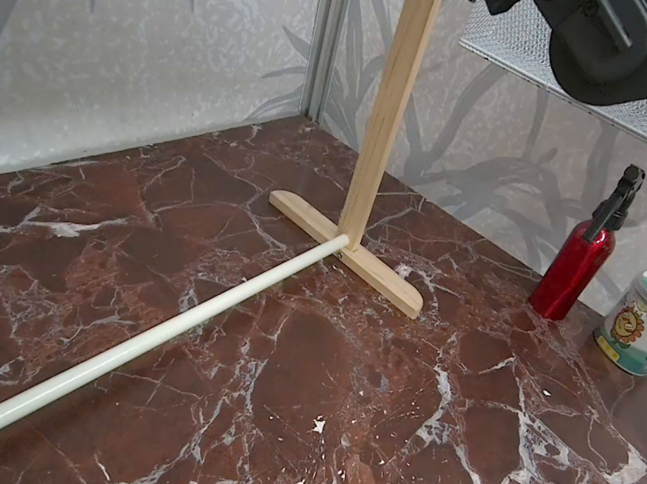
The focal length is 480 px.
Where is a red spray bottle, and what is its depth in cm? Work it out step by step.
Location: (576, 261)
Edges: (539, 315), (643, 171)
Span in pixels = √((643 − 539)² + (315 − 171)²) = 178 px
Physical span ≈ 18.7 cm
Depth = focal length × physical span ÷ span in pixels = 480 × 18.7 ÷ 178 = 50.4 cm
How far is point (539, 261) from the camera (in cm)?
72.3
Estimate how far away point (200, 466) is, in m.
0.32
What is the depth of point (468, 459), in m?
0.39
